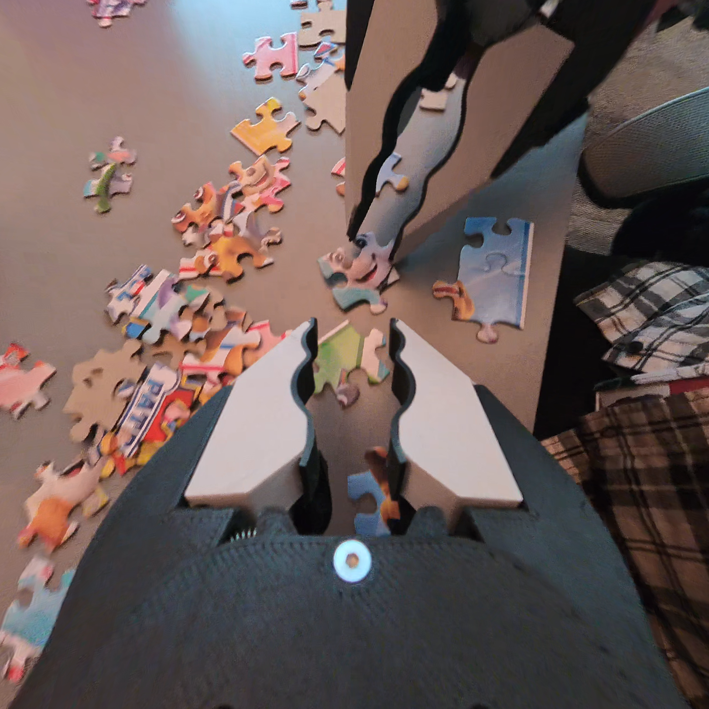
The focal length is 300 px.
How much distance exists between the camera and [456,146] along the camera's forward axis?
4.72 inches

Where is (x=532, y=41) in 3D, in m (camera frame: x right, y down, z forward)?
(0.057, -0.100, 0.095)

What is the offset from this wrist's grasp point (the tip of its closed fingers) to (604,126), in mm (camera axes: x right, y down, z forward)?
(848, -757, 858)

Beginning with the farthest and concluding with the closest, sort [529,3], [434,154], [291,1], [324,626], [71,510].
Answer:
[291,1] → [434,154] → [71,510] → [529,3] → [324,626]

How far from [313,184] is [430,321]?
12.0 cm

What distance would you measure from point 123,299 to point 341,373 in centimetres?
14.6

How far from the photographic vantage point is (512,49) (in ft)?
0.32

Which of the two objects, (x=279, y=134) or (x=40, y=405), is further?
(x=279, y=134)

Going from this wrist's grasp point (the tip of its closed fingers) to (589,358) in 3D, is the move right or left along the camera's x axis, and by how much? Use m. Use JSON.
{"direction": "right", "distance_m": 0.212}

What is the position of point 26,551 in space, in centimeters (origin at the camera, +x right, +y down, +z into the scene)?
(-17.4, 10.4, 15.7)

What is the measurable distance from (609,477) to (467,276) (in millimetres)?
192

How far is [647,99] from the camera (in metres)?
1.02

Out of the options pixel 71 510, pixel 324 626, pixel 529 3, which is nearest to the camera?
pixel 324 626

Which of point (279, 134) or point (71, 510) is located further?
point (279, 134)

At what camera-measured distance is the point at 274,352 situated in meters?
0.11

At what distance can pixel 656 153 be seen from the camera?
0.28m

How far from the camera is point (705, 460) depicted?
6.62 inches

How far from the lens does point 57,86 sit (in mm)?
234

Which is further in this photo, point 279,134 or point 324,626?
point 279,134

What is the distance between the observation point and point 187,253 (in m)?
0.19

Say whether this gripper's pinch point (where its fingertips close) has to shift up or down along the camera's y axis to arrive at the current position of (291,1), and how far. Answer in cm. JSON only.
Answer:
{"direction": "up", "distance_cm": 26.1}

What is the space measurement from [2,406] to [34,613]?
0.11 m

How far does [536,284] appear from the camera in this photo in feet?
0.56

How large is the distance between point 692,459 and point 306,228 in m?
0.27

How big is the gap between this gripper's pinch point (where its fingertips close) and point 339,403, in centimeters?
4.4

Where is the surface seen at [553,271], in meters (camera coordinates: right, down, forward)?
(0.114, -0.047, 0.170)

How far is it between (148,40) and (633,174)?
0.44m
